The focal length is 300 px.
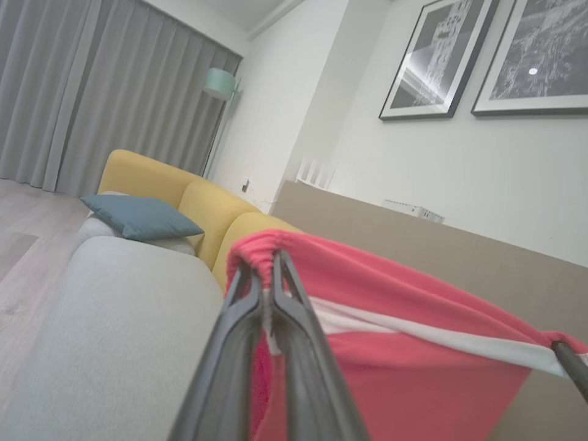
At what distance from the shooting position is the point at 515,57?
3.850 feet

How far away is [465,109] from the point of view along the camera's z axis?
132.3 centimetres

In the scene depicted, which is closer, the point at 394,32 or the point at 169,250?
the point at 169,250

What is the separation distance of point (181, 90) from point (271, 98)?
148.9cm

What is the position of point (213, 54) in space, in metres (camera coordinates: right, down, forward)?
(-0.920, -1.901, 3.395)

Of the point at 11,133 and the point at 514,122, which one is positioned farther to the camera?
the point at 11,133

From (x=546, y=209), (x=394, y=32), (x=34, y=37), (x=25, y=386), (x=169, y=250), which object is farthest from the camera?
(x=34, y=37)

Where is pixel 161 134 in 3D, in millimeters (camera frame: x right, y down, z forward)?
(-1495, -975, 3281)

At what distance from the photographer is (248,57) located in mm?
3348

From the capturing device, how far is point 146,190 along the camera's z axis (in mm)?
2450

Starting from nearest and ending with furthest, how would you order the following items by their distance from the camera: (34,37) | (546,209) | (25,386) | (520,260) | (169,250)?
1. (25,386)
2. (520,260)
3. (546,209)
4. (169,250)
5. (34,37)

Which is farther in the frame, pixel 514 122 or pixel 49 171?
pixel 49 171

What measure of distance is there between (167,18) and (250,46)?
90.9 cm

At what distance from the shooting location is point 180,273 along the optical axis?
1.156m

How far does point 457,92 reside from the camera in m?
1.347

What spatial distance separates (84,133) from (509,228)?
3.547 meters

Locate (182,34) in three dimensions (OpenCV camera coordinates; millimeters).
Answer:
(-1203, -2021, 3182)

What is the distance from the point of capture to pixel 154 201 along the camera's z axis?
1.683 meters

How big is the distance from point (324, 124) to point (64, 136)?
2.641 meters

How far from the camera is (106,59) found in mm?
2871

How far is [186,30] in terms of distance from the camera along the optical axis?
3.189m

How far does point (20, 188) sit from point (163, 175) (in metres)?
1.407

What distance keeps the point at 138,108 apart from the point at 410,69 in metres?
2.752
